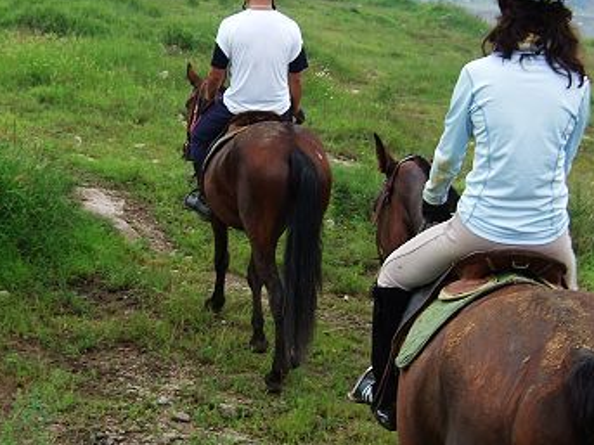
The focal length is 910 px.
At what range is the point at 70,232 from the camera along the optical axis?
23.9 feet

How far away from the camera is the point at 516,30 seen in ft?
10.3

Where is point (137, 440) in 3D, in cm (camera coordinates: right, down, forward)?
(-86, 118, 490)

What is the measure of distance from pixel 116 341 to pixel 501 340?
13.2 ft

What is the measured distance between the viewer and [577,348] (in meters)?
2.39

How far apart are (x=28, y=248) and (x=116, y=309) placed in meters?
0.89

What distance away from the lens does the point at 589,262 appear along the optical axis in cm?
900

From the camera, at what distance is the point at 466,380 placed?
2.61 metres

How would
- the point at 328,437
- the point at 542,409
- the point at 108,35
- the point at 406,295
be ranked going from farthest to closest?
the point at 108,35, the point at 328,437, the point at 406,295, the point at 542,409

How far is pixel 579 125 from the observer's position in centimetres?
324

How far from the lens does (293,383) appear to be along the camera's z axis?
5929 mm

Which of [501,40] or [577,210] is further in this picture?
[577,210]

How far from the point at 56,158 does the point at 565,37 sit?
6189 millimetres

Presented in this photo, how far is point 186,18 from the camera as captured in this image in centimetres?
1864

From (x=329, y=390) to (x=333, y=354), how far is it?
667 mm

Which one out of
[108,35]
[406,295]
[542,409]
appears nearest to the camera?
[542,409]

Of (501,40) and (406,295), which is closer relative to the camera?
(501,40)

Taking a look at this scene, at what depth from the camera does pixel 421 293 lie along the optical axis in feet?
12.0

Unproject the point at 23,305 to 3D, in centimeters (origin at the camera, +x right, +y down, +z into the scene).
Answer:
(-190, 58, 630)

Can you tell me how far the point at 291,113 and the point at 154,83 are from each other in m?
6.88

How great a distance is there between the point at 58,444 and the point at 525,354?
9.87 ft

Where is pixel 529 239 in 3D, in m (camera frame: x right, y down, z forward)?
(0.81, 0.06, 3.18)

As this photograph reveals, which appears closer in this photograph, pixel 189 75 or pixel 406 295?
pixel 406 295
